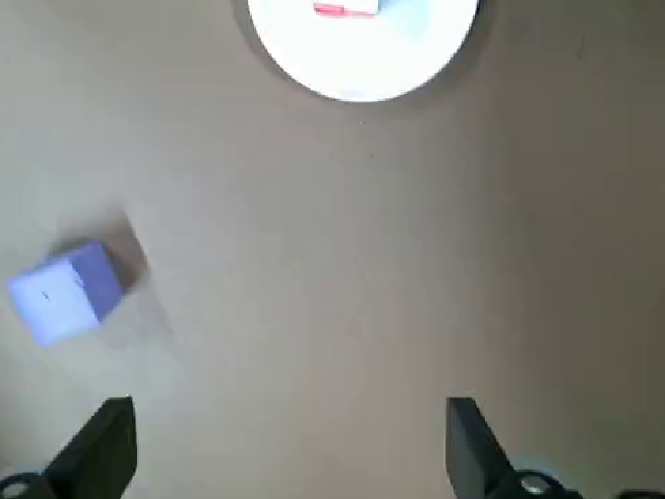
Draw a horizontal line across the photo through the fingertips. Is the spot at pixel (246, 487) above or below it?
Below

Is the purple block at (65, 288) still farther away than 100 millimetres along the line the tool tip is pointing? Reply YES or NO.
YES

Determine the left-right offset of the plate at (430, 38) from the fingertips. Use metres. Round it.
Right by 0.09 metres

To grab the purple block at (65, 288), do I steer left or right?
Left

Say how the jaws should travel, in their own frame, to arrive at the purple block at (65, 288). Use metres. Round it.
Left by 0.20 metres, down by 0.03 metres, forward by 0.26 metres

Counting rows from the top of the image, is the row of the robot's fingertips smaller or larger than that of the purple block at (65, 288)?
Larger

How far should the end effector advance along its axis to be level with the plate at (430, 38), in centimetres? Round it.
Approximately 29 centimetres

